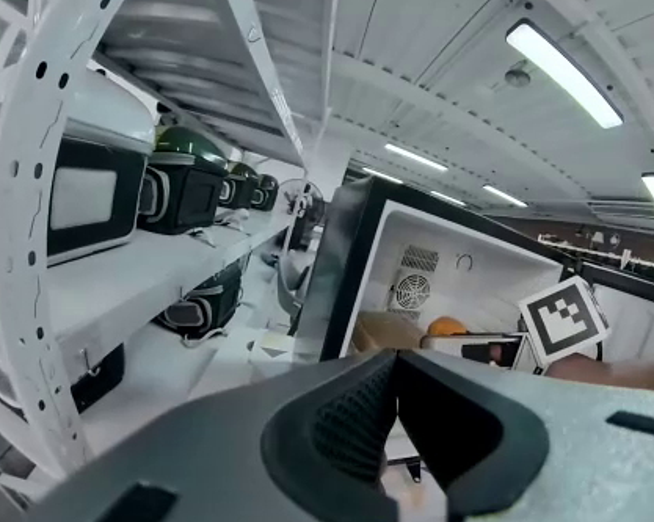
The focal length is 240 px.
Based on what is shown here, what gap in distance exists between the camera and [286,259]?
169.3 cm

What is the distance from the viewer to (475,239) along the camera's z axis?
268mm

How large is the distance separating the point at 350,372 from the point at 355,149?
5.360m

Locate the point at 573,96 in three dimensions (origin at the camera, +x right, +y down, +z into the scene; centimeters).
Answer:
(162.3, -113.9, 81.7)

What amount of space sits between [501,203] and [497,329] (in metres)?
4.907

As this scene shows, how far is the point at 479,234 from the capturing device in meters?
0.265

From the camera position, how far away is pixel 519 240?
0.276m

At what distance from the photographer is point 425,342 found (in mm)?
261

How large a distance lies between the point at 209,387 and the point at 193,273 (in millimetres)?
260

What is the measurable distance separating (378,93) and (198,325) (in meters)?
3.208

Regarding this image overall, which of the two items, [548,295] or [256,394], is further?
[548,295]

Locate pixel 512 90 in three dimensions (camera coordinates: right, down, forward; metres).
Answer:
(1.715, -1.685, 1.481)

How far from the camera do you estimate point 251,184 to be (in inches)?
54.52

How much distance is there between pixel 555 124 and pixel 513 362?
308.4 cm

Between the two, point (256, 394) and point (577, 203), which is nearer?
point (256, 394)

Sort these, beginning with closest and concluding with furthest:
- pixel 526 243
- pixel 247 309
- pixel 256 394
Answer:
pixel 256 394 → pixel 526 243 → pixel 247 309

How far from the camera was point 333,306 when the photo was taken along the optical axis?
10.78 inches

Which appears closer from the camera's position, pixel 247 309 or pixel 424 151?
pixel 247 309

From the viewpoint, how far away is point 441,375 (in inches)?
3.08

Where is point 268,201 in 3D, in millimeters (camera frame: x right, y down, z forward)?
(-421, -415, 1686)

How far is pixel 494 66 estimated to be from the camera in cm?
132.8

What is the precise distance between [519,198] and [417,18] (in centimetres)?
404.6

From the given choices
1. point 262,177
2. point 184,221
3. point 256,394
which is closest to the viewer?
point 256,394
